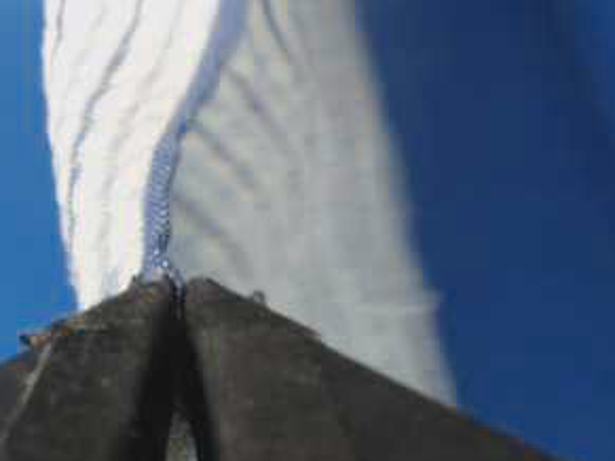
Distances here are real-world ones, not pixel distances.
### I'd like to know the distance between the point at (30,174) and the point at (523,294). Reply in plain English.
Close to 6.7in.

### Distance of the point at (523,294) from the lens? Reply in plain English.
18.3in.

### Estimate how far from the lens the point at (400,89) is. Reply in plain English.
Roughly 19.2in from the viewpoint.

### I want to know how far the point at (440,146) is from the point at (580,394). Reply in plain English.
Estimated: 3.8in.

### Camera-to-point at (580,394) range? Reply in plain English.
That's 17.7in.

